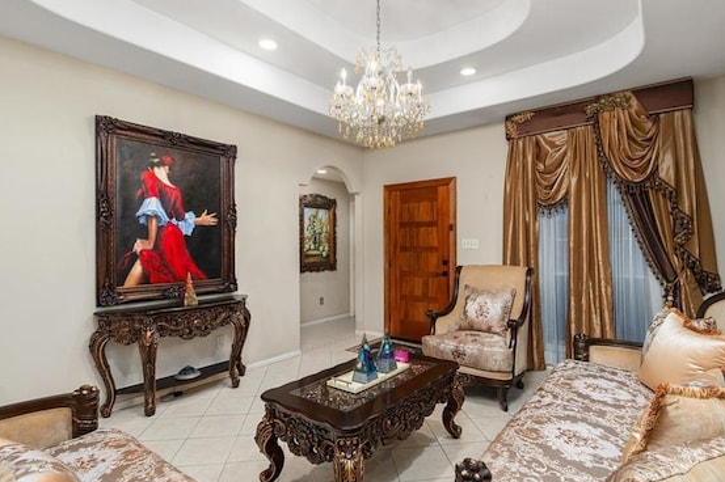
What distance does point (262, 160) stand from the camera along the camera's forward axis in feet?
13.9

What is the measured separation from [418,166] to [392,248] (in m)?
1.13

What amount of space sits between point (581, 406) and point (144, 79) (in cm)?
396

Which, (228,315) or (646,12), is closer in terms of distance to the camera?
(646,12)

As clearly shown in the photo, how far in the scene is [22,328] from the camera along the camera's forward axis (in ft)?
8.92

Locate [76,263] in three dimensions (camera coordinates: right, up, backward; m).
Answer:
(-2.16, -0.18, -2.96)

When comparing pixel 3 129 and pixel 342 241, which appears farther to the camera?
pixel 342 241

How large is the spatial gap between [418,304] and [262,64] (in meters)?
3.23

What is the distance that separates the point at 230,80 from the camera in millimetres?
3281

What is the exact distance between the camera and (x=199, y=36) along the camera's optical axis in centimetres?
308

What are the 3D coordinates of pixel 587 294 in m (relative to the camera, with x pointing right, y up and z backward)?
(2.16, -0.51, -3.56)

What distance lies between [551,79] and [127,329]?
415 centimetres

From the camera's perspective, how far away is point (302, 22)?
9.97 feet

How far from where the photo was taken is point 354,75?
3.80 meters

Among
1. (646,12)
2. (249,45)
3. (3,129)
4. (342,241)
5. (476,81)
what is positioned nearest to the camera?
(646,12)

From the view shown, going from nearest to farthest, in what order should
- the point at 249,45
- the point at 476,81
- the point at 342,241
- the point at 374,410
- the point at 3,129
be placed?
the point at 374,410, the point at 3,129, the point at 249,45, the point at 476,81, the point at 342,241

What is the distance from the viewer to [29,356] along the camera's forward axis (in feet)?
9.00

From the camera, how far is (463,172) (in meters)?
4.55

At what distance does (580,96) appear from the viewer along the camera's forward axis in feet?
11.6

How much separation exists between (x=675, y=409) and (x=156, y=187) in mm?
3644

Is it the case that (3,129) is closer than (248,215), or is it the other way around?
(3,129)

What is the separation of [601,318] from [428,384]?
2.32 metres

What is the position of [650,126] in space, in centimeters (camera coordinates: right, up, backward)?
(252, 100, -324)
